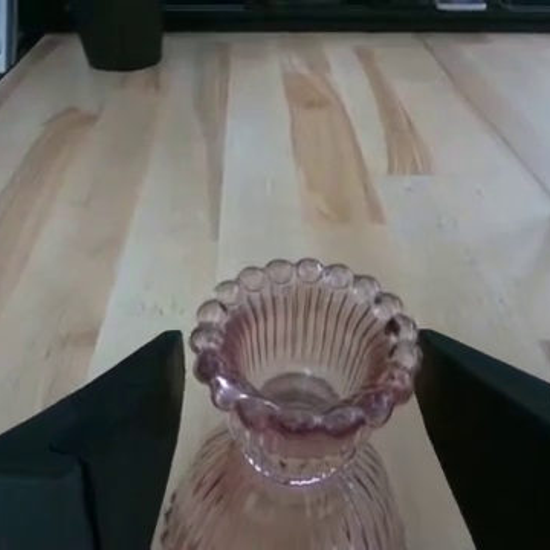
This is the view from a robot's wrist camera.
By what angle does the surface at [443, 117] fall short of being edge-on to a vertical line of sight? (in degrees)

90°.

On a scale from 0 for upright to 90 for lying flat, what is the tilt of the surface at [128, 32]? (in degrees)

14°.

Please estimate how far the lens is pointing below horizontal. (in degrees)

42°.

